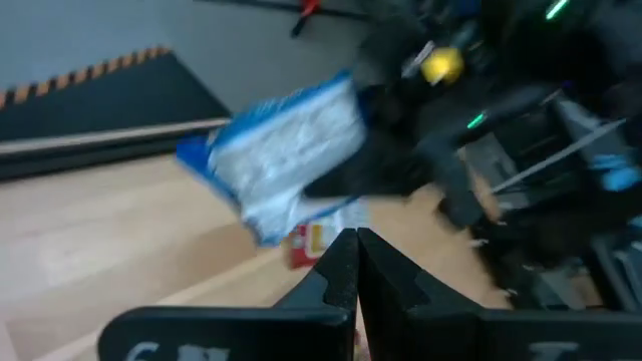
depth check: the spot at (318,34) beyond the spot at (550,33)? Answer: Yes
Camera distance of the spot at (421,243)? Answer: 0.552m
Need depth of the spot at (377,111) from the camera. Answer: 0.230m
